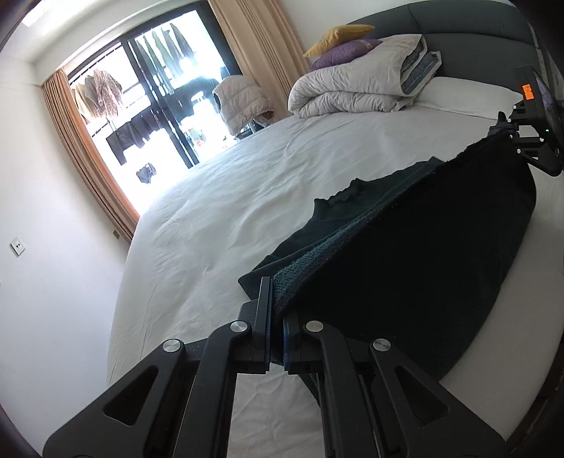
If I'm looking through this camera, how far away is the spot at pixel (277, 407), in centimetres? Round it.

It's 19 centimetres away.

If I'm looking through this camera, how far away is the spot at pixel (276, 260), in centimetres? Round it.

It's 37 centimetres away.

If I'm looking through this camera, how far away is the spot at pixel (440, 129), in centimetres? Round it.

It's 56 centimetres away.

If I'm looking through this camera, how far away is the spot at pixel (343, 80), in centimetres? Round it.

It's 95 centimetres away.

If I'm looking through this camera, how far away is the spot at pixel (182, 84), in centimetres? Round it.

It's 237 centimetres away.

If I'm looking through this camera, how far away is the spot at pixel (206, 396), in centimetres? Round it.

It's 4 centimetres away.

